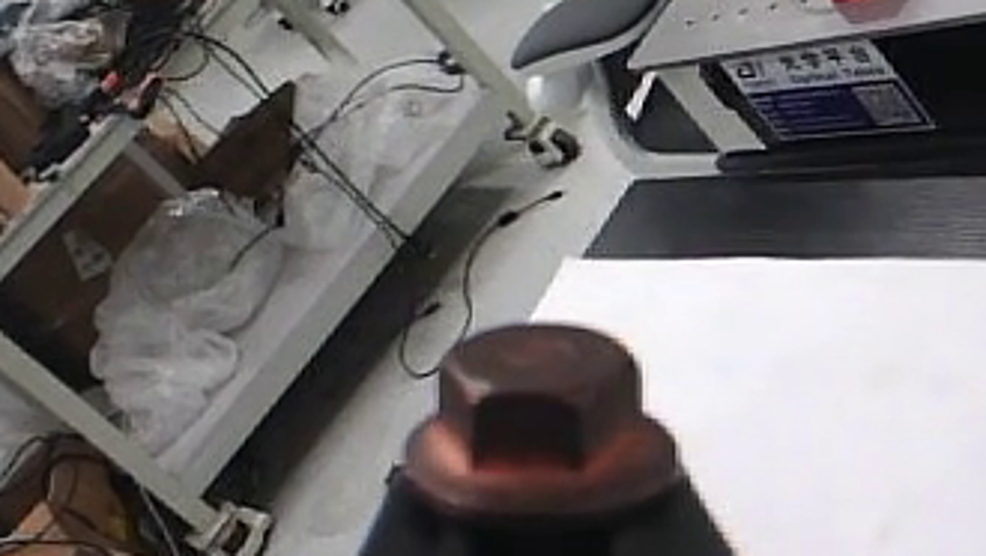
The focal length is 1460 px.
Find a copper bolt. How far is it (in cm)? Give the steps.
Location: (545, 428)
Edge pixels: (543, 327), (543, 518)
Size in pixels = 518 - 327 = 191 px
Actual size: about 1.4 cm
Distance = focal length * actual size / size in pixels = 1460 * 1.4 / 191 = 10.7 cm
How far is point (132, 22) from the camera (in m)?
2.936
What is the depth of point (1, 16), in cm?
288.6
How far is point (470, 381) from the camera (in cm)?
10.1
